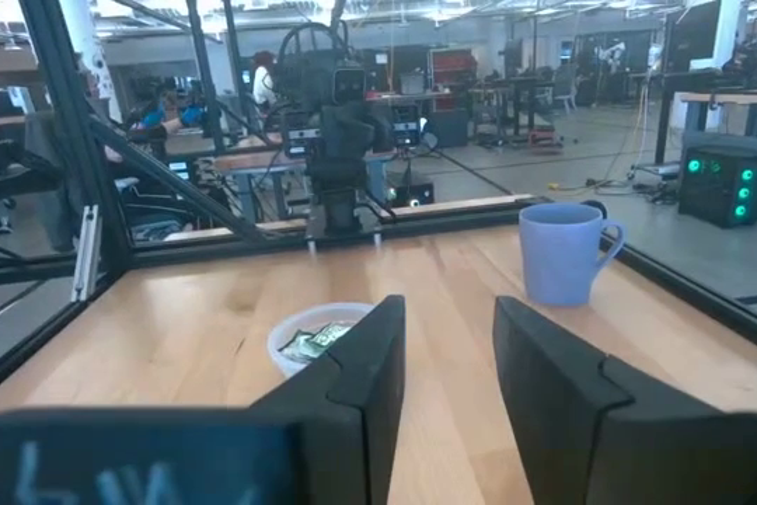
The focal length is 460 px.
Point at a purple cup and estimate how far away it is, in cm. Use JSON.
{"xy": [562, 253], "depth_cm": 48.1}
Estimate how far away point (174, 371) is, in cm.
43.9
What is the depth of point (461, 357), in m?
0.427
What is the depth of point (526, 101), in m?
4.561
